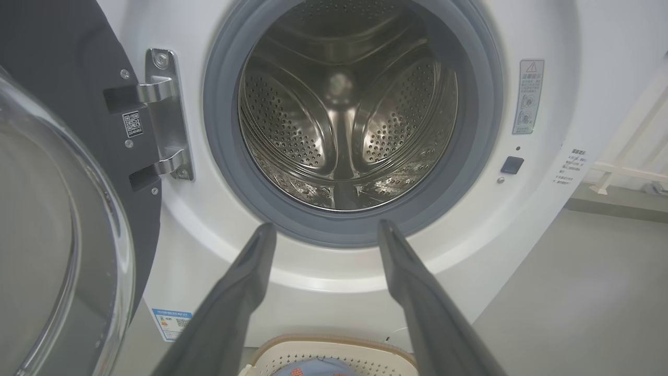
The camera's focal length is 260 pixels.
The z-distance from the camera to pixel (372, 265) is 399 mm.
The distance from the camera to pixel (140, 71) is 231 mm.
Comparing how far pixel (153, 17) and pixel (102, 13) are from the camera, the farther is pixel (153, 17).
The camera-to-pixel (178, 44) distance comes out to 228 mm.
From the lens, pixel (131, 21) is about 207 mm away.
